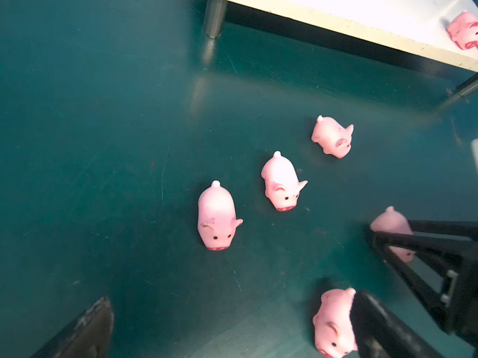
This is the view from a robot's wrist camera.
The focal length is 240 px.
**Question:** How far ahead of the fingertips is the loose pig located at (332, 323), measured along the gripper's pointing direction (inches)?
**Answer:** 1.9 in.

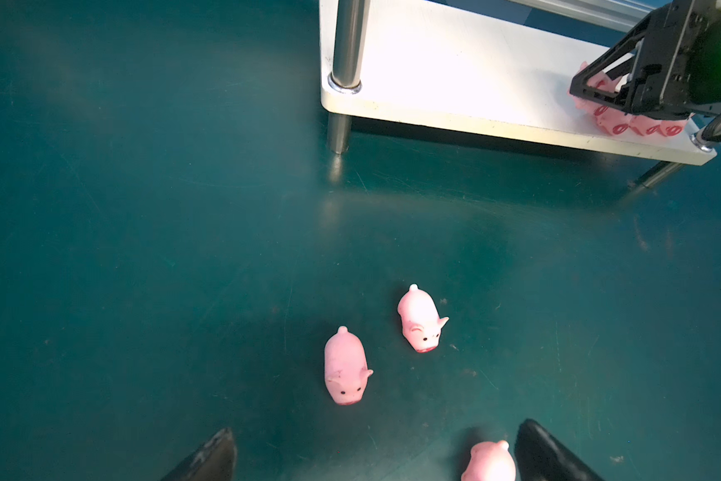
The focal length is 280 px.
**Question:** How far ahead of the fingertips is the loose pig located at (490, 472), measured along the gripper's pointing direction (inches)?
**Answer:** 2.0 in.

